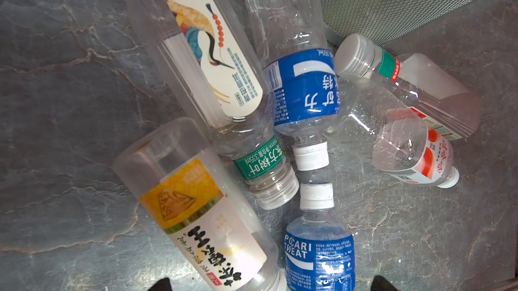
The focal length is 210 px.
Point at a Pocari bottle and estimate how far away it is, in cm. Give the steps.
Position in the image: (320, 247)
Edges: (286, 271), (354, 270)
Size in the image = √((354 − 286)² + (271 − 270)²) = 68 px
Physical size ≈ 5.8 cm
Depth = focal length × physical size / size in the image = 210 × 5.8 / 68 = 17.9 cm
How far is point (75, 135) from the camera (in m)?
0.149
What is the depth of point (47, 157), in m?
0.143
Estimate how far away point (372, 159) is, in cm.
24.2
